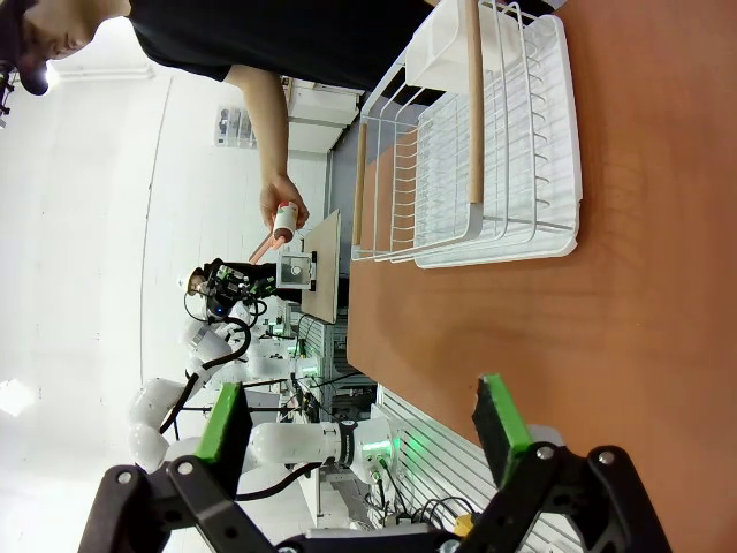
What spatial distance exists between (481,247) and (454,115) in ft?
0.85

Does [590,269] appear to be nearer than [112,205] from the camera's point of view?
Yes

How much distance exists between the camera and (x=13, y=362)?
108.53 inches

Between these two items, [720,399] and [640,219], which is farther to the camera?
[640,219]

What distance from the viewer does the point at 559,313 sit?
458 mm

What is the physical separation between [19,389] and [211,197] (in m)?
2.62

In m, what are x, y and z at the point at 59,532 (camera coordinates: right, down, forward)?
(-2.801, 2.241, 2.504)

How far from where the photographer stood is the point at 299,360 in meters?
2.65

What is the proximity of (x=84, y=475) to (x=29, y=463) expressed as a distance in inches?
24.22

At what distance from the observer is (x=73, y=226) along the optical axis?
120.41 inches

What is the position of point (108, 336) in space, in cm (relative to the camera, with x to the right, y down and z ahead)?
(-228.5, 45.9, 314.8)

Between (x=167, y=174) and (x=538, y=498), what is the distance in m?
3.97

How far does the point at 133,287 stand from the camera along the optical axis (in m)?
3.26

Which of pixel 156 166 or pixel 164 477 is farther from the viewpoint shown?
pixel 156 166

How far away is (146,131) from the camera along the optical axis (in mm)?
3346

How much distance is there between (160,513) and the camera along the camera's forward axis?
0.300ft

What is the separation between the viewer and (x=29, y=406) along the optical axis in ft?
9.14

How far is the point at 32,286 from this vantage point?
9.466ft

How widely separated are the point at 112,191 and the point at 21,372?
189.6 cm

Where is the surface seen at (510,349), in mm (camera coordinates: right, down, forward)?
(195, 90, 549)

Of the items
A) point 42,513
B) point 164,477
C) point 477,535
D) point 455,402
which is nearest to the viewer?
point 477,535

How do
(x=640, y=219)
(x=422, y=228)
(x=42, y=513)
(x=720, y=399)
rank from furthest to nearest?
(x=42, y=513), (x=422, y=228), (x=640, y=219), (x=720, y=399)

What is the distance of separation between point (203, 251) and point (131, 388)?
55.08 inches
